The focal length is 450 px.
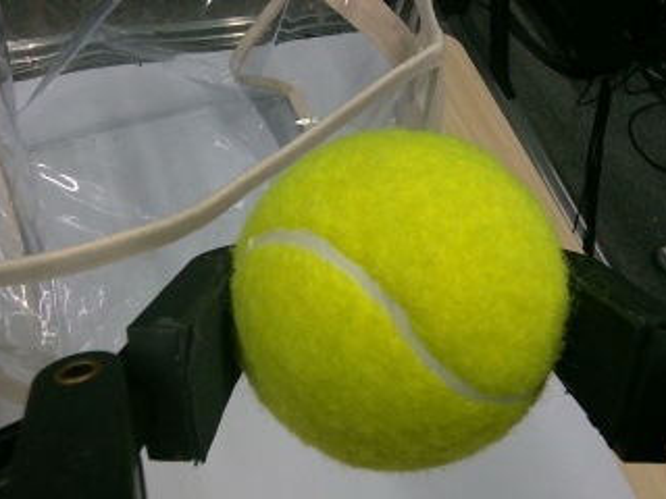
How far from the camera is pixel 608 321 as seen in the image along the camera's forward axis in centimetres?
7.2

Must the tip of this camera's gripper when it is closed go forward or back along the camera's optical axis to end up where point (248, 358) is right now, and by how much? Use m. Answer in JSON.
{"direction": "back", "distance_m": 0.033}

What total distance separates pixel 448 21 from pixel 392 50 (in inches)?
52.19

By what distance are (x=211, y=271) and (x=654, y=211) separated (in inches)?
60.89

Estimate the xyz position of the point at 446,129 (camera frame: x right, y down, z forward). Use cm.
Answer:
(11.8, -12.4, 46.2)

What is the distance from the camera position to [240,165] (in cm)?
38.3

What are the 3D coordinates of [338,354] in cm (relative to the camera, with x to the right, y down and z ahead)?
(0.1, 1.5, 6.6)

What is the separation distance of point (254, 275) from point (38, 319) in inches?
12.04

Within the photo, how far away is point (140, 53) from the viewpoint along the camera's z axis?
1.285 feet

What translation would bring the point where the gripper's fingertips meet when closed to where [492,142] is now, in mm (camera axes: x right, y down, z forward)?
(153, -119, 355)

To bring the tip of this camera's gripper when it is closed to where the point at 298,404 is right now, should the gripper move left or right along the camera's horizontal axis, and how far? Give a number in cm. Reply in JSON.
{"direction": "left", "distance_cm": 1.9}

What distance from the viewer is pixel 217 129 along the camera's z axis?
392 millimetres

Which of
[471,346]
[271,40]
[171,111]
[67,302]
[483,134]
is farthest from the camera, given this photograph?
[483,134]

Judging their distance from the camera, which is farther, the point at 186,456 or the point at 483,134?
the point at 483,134

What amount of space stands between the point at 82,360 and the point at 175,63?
38.8cm

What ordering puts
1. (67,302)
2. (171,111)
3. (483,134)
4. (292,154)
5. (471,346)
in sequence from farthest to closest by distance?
(483,134), (171,111), (67,302), (292,154), (471,346)

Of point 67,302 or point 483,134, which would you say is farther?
point 483,134

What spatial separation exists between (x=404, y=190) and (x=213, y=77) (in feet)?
1.236

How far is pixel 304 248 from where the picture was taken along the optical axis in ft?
0.228

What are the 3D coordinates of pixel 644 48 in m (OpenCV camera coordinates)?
(0.989, -0.639, 1.382)

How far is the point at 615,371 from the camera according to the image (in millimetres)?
71

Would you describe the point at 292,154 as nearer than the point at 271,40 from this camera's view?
Yes

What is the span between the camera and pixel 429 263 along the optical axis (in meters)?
0.064

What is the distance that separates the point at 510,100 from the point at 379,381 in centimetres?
147.0

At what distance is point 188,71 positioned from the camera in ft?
1.306

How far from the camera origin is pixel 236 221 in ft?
1.193

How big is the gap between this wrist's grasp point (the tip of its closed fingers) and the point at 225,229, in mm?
267
